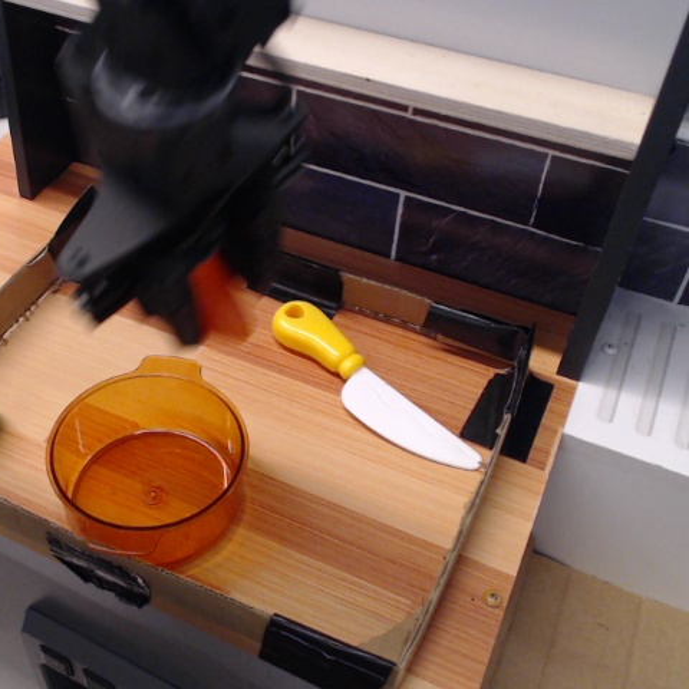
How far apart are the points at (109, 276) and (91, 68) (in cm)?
6.7
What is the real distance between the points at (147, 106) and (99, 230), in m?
0.050
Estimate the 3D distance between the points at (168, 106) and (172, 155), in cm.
1.9
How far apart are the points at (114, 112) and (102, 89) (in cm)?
0.8
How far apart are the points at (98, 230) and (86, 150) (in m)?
0.033
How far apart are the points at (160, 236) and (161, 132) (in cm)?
3.9
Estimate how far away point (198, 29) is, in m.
0.215
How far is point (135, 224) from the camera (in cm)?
27.6
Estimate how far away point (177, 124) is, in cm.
23.9
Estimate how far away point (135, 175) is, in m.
0.273
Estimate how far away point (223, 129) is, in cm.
26.4
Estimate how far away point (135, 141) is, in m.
0.258
